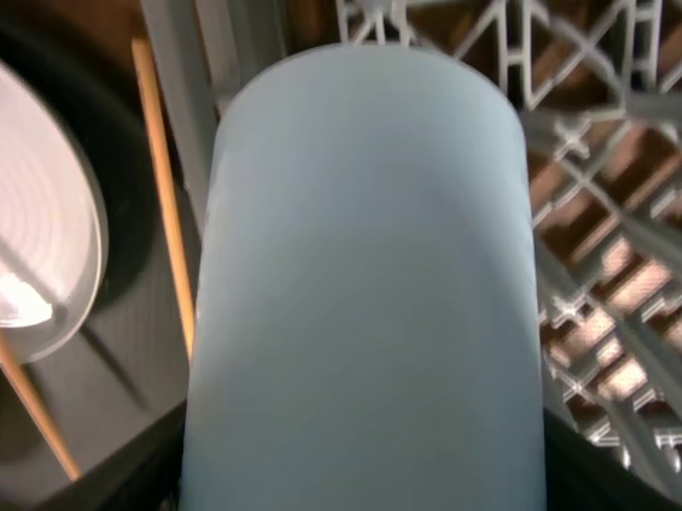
estimated depth of the point at <273, 230>	7.1 centimetres
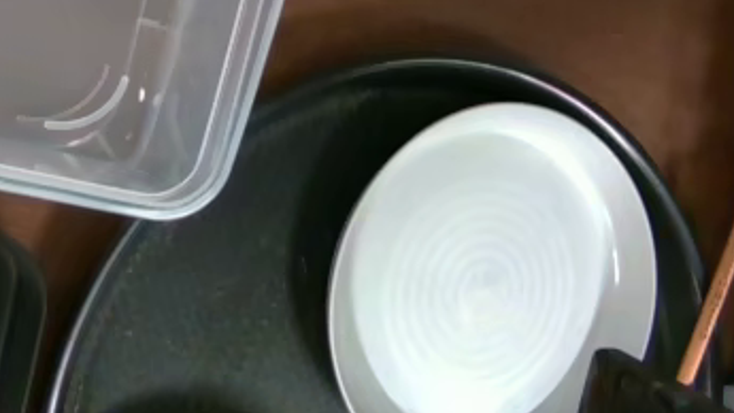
estimated depth of the point at <254, 365>	31.5 centimetres
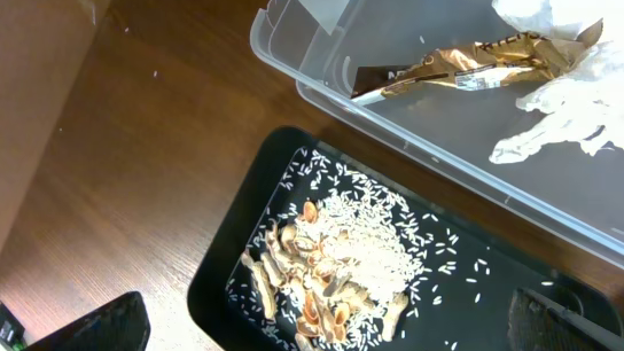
estimated depth of the point at <566, 22>	22.6 centimetres
